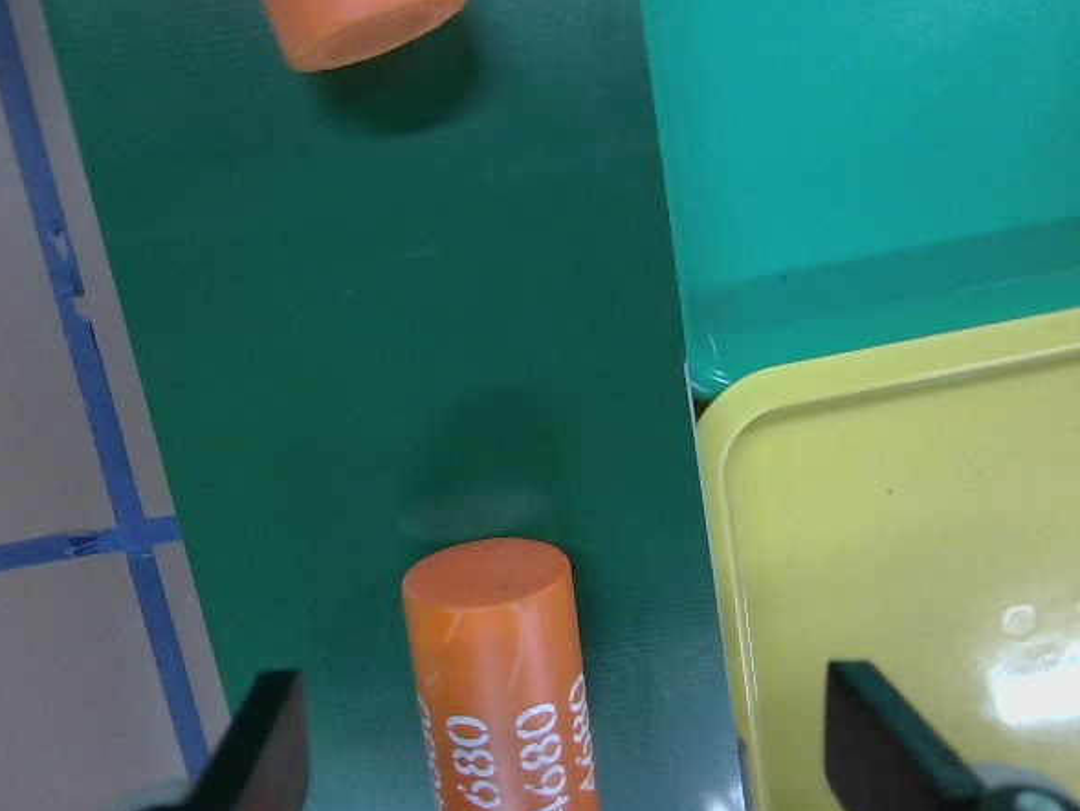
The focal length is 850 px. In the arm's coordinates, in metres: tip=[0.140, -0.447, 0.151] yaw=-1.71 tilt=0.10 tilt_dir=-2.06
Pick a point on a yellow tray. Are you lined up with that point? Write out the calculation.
Yellow tray: at (893, 487)
Going straight down, the gripper lands at: (524, 581)
Error right in the picture ≈ 0.156 m
Error up in the picture ≈ -0.013 m, ignoring height (the point only appears above the landing spot because of the viewpoint)
Picture right, in the arm's axes = (cos(yaw), sin(yaw)) = (cos(-1.71), sin(-1.71)) = (-0.139, -0.990)
Picture up, in the arm's axes = (-sin(yaw), cos(yaw)) = (0.990, -0.139)
Move = error right × picture right + error up × picture up = 0.156 × (-0.139, -0.990) + (-0.013) × (0.990, -0.139) = (-0.035, -0.153) m
Target = tip + move = (0.140, -0.447) + (-0.035, -0.153) = (0.105, -0.600) m
Distance to move = √((-0.035)² + (-0.153)²) = 0.157 m
Lined up (within 0.02 m)? 0.157 ≥ 0.02, so no
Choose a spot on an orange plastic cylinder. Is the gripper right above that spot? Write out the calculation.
Orange plastic cylinder: at (486, 602)
Going straight down, the gripper lands at: (524, 581)
Error right in the picture ≈ -0.010 m
Error up in the picture ≈ -0.002 m
Picture right, in the arm's axes = (cos(yaw), sin(yaw)) = (cos(-1.71), sin(-1.71)) = (-0.139, -0.990)
Picture up, in the arm's axes = (-sin(yaw), cos(yaw)) = (0.990, -0.139)
Move = error right × picture right + error up × picture up = -0.010 × (-0.139, -0.990) + (-0.002) × (0.990, -0.139) = (-0.001, 0.010) m
Target = tip + move = (0.140, -0.447) + (-0.001, 0.010) = (0.139, -0.437) m
Distance to move = √((-0.001)² + 0.010²) = 0.010 m
Lined up (within 0.02 m)? 0.010 < 0.02, so yes
